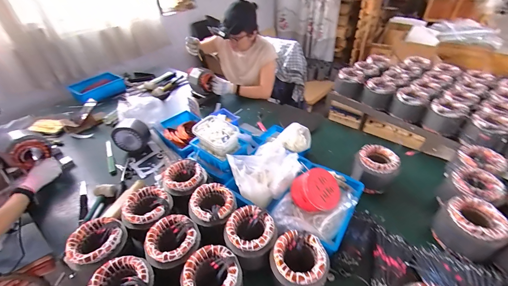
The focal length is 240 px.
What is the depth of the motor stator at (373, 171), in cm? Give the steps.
Opposite edges: (352, 168), (400, 168)
Real span: about 18.0 cm
Apparent span = 400 - 352 = 48 px
Depth = focal length * real span / apparent span = 240 * 18.0 / 48 = 90.0 cm
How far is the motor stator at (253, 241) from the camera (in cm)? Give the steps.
Opposite edges: (250, 204), (250, 270)
Real span: about 19.3 cm
Apparent span = 270 - 204 = 66 px
Depth = focal length * real span / apparent span = 240 * 19.3 / 66 = 70.2 cm
